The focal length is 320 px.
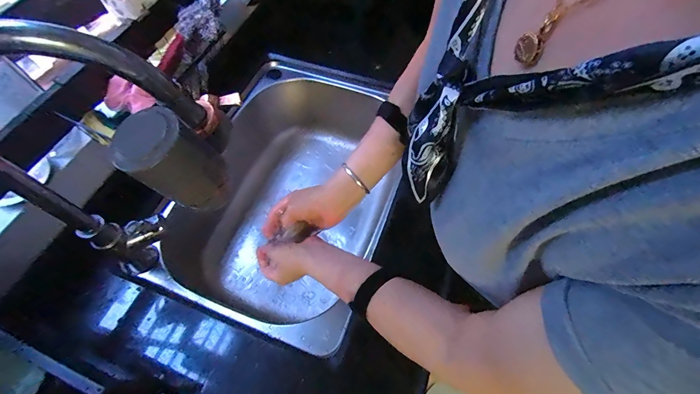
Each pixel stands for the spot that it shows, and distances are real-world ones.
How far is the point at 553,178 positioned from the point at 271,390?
0.459 meters

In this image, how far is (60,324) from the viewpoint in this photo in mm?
473

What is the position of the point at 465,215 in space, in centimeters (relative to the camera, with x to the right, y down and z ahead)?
(7.2, 1.2, 20.3)

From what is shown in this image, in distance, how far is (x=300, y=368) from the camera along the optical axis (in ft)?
1.534

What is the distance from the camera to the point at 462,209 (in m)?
0.206

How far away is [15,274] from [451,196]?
1.960 ft

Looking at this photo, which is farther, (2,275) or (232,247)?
(232,247)

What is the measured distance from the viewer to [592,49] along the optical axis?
12.7 centimetres

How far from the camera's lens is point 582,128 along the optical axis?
0.417 ft

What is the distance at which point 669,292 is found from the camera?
0.350 feet

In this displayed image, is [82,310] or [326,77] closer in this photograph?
[82,310]

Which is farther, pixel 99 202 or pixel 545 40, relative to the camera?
pixel 99 202

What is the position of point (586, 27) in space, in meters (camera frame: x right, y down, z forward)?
(0.093, -0.067, 0.128)

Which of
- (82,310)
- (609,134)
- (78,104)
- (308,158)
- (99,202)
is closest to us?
(609,134)

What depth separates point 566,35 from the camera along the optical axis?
13.6 cm

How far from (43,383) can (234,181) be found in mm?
478

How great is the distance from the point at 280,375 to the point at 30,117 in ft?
1.523

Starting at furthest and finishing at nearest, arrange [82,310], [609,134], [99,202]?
[99,202] → [82,310] → [609,134]

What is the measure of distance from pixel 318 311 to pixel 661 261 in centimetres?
62.5

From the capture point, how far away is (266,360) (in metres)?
0.474

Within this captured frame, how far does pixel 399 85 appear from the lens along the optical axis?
0.438 m

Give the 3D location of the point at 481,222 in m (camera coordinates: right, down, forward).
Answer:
(0.076, 0.015, 0.188)

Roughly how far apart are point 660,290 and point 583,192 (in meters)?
0.040
